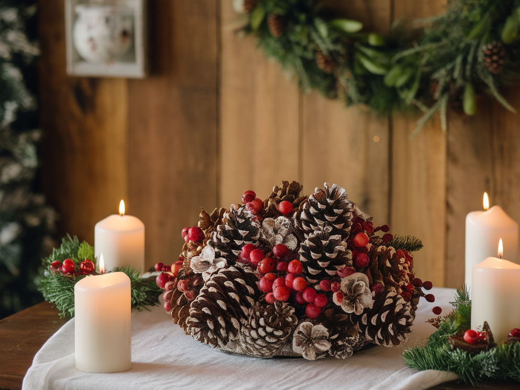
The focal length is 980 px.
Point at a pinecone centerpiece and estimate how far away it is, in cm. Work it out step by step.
Position in the image: (293, 277)
Edge pixels: (160, 275), (428, 282)
Apparent span = √((428 - 160)² + (282 - 275)²) = 268 px
Real span ≈ 33.4 cm
Distance = focal length · real span / apparent span = 980 · 33.4 / 268 = 122.1 cm
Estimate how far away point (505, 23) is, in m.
1.976
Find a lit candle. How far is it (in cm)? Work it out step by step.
Position in the image: (103, 322)
Edge pixels: (101, 254), (102, 371)
Apparent span = √((102 - 101)² + (371 - 254)²) = 117 px
Real span ≈ 14.0 cm
Distance = focal length · real span / apparent span = 980 · 14.0 / 117 = 117.3 cm
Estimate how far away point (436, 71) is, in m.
2.089
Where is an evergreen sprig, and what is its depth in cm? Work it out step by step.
Position in the image: (67, 283)
Edge pixels: (44, 271), (162, 291)
Apparent span = √((162 - 44)² + (291 - 271)²) = 120 px
Real span ≈ 17.9 cm
Distance = focal length · real span / apparent span = 980 · 17.9 / 120 = 146.2 cm
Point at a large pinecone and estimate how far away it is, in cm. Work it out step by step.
Position in the image: (223, 306)
Edge pixels: (199, 341), (248, 269)
Apparent span = √((248 - 199)² + (341 - 269)²) = 87 px
Real span ≈ 10.7 cm
Distance = focal length · real span / apparent span = 980 · 10.7 / 87 = 120.5 cm
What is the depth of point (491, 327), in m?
1.192
